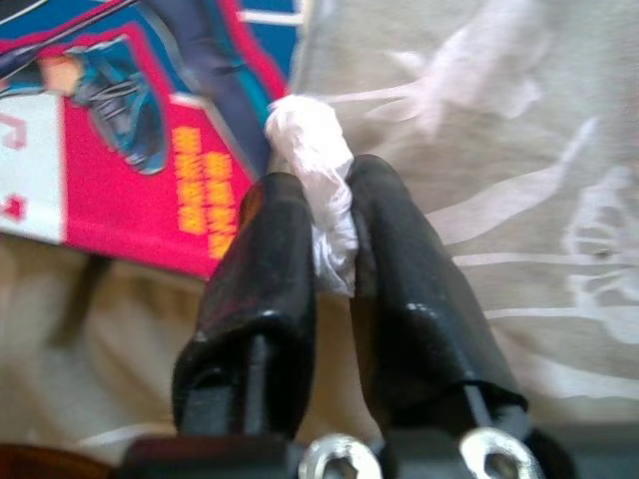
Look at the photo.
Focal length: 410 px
Seen from the camera, the spot at 578,127 lies at a depth of 5 in.
From the lens, the crumpled white tissue at 312,150 is about 4 in away.
Between the spot at 488,214 and the spot at 368,35, the distance is 3 in.
Looking through the camera, the spot at 610,260 is about 5 in away.
Measured in 3D, the distance from the spot at 610,260 to the crumpled white tissue at 312,150 is 4 in.
From where the picture was taken, the spot at 488,214 is about 5 in away.
From the viewpoint of this photo, the spot at 430,122 is 5 in away.
Along the camera's viewing axis, the spot at 181,19 is 5 in out.
